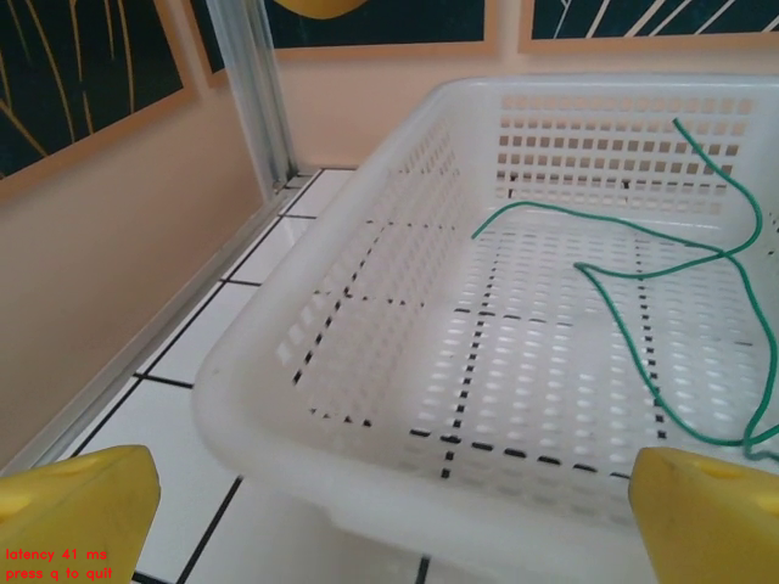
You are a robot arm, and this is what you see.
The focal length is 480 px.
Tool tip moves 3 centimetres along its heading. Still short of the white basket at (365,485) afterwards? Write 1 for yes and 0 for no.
0
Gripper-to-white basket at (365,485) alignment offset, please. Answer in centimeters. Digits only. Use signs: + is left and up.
1, -2
